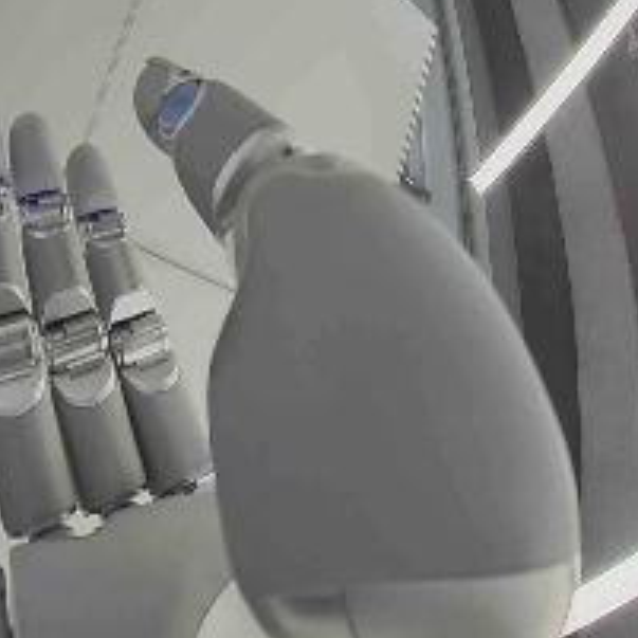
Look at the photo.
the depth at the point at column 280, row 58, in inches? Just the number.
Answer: 38.2
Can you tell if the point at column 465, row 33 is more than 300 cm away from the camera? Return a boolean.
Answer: False
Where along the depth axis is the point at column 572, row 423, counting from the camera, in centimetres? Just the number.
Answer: 180.4
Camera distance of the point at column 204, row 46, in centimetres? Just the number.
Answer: 85.4
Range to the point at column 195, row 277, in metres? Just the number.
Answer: 0.909
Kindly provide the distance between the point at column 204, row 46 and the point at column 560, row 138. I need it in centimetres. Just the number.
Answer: 179.7
